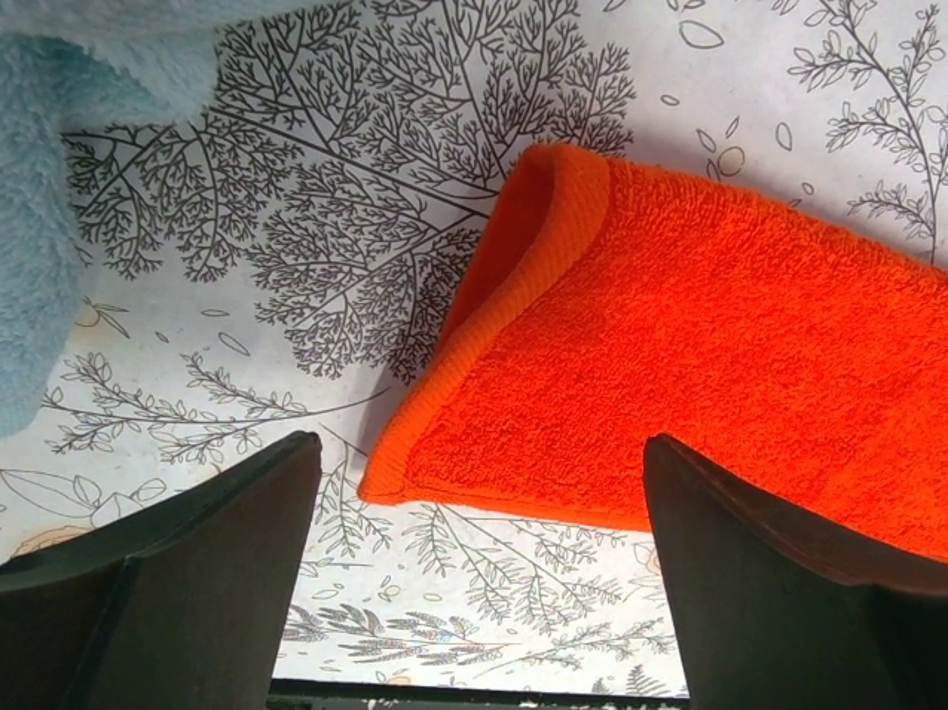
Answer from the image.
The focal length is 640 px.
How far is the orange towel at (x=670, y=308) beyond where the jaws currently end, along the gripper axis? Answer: 3.8 centimetres.
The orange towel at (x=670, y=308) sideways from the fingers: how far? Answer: Right: 4.9 centimetres.
